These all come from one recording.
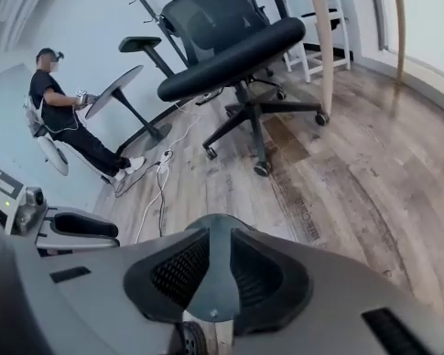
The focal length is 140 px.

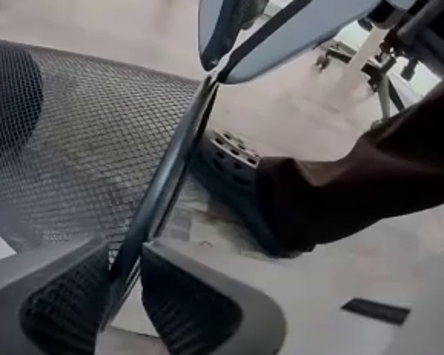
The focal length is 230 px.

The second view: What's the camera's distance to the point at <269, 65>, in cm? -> 12.6 centimeters
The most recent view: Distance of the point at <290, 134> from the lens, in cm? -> 66.7 centimeters
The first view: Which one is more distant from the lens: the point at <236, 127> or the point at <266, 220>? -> the point at <236, 127>
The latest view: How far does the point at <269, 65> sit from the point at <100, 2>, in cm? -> 77.1 centimeters
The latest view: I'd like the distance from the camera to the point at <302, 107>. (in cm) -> 78.0 centimeters
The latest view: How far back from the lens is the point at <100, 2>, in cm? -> 54.5 centimeters
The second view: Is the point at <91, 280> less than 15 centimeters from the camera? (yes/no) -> yes
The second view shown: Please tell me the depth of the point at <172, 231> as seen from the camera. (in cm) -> 36.3 centimeters
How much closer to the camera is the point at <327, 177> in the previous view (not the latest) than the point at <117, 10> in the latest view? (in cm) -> 12.7 centimeters
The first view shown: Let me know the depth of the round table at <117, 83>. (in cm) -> 86.2 centimeters
